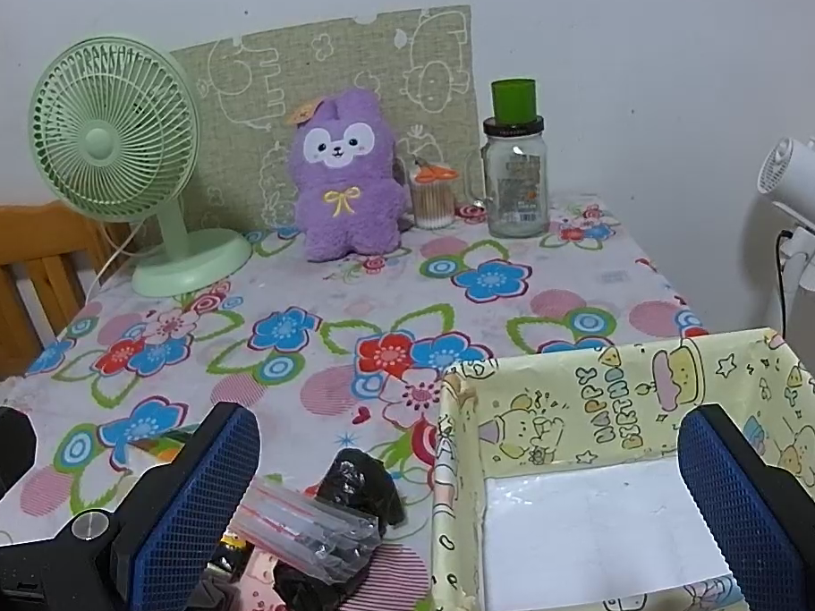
Width-wise, the purple plush toy comes in at 127 millimeters.
From the camera's viewpoint, the closer of the purple plush toy and the yellow cartoon box is the yellow cartoon box.
A string stretched from the green desk fan located at (111, 110) to the yellow cartoon box located at (613, 404) would measure 543 millimeters.
